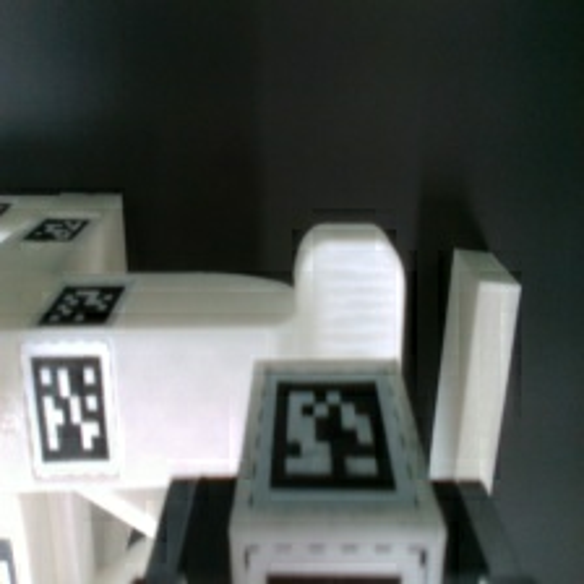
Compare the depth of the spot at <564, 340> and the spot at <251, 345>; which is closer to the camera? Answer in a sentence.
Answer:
That would be the spot at <251, 345>.
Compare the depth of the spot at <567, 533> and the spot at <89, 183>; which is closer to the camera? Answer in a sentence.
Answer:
That would be the spot at <89, 183>.
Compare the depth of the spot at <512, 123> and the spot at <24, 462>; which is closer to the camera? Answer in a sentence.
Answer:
That would be the spot at <24, 462>.
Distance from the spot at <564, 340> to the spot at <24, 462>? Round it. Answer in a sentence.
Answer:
It comes to 0.27 m.
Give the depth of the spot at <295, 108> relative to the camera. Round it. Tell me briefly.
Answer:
0.21 m.
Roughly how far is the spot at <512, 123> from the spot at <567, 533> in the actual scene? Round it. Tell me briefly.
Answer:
Close to 0.16 m.
